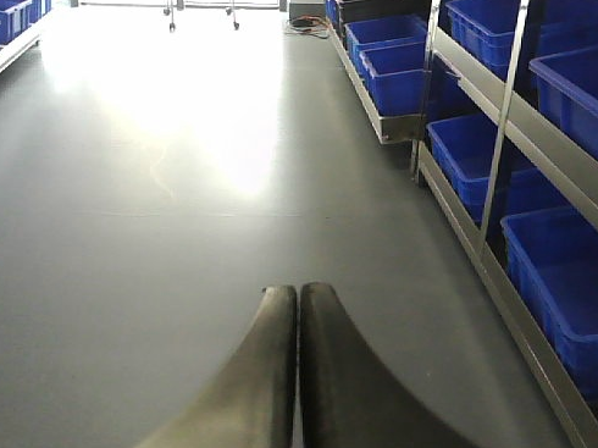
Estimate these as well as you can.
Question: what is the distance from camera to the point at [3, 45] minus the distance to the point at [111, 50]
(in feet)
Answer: -2.6 ft

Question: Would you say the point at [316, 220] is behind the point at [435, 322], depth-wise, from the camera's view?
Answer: Yes

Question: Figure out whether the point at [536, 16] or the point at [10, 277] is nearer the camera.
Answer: The point at [536, 16]

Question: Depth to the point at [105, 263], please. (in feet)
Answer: 5.9 ft

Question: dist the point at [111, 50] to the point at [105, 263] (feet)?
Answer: 7.9 ft

